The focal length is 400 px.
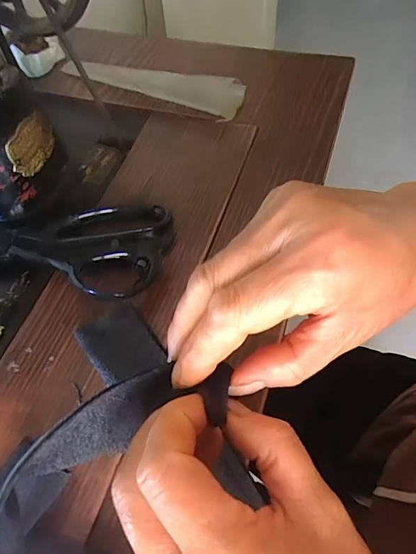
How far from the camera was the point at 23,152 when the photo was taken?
31.0 centimetres

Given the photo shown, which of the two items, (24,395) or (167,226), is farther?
(167,226)

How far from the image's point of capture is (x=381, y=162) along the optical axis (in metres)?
1.83

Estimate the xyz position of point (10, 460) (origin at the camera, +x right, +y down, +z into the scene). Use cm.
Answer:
(-11.1, 10.3, 22.4)

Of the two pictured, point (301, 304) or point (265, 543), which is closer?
point (265, 543)

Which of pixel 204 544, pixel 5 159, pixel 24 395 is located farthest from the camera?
pixel 5 159

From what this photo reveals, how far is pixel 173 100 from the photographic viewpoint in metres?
0.38

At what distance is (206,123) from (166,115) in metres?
0.04

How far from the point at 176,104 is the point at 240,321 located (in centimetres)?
30.0

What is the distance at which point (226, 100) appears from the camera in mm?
377

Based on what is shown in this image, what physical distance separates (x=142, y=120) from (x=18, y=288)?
203 mm

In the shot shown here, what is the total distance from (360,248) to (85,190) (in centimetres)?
27.0

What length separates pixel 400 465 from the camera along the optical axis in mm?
256

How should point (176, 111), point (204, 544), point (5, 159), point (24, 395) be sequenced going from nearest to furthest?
point (204, 544) → point (24, 395) → point (5, 159) → point (176, 111)

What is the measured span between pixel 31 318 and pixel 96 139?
0.19m

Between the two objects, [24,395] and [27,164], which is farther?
[27,164]

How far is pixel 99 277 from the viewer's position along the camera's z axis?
0.932 feet

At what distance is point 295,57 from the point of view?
16.46 inches

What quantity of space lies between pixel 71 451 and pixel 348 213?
14.7 cm

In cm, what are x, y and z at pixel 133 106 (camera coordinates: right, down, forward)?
(-7.3, -16.7, 39.8)

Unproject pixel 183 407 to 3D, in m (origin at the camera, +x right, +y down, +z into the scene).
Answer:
(-0.009, 0.048, 0.149)

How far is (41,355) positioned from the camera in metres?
0.27

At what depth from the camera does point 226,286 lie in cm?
15.1
